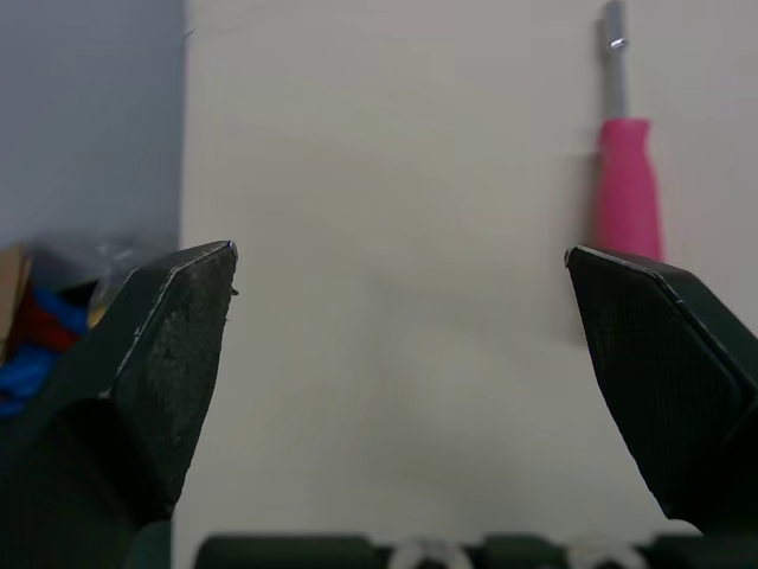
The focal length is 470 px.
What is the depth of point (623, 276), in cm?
7.7
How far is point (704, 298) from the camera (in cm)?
6.6
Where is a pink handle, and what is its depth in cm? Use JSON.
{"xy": [628, 228], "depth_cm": 16.7}
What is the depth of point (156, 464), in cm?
6.2
